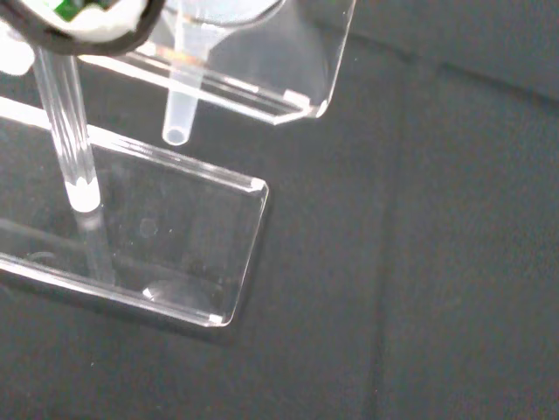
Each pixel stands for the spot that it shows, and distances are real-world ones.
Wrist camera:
Estimate the distance that separates pixel column 138, row 360 and pixel column 126, row 400.

2.0 centimeters

Depth to pixel column 126, row 400, please.

26.9 centimeters

Estimate how far from the lens pixel column 137, row 94 is.

35.4 centimeters

Report the depth value at pixel column 239, row 68.

14.6 centimeters

